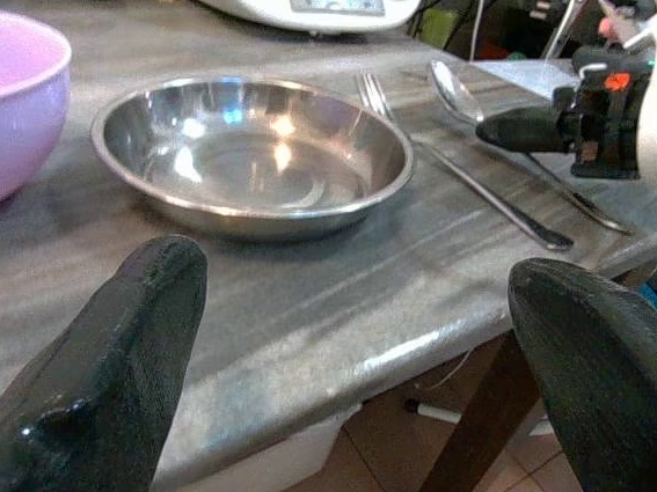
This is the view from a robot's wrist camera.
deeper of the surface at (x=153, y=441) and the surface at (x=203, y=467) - The surface at (x=203, y=467).
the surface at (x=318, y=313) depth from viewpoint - 0.193 m.
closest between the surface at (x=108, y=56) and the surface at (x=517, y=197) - The surface at (x=517, y=197).
